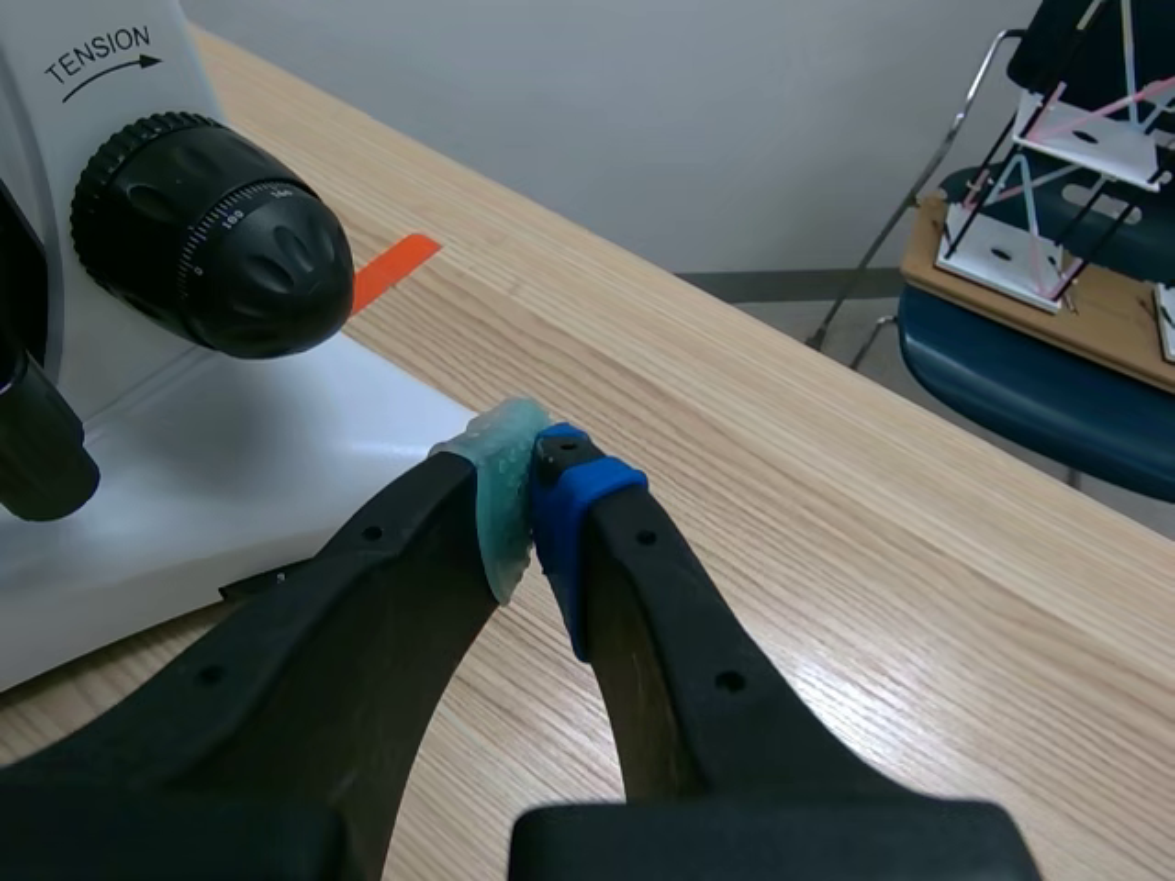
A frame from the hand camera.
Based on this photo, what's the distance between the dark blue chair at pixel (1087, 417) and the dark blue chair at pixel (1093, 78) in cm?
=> 41.8 centimeters
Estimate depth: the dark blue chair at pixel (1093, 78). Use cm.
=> 86.7 centimeters
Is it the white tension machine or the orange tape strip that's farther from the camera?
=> the orange tape strip
